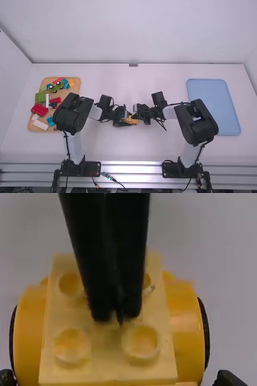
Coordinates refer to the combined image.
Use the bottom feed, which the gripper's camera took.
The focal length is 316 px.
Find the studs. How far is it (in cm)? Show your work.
Location: (142, 341)
Endpoints: (141, 324), (141, 364)
Size in the image = 364 − 324 = 40 px
Actual size ≈ 1.0 cm
Depth = focal length × actual size ÷ size in the image = 316 × 1.0 ÷ 40 = 7.9 cm
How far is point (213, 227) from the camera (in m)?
0.157
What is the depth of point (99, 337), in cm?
7.9
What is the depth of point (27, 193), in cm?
17.3
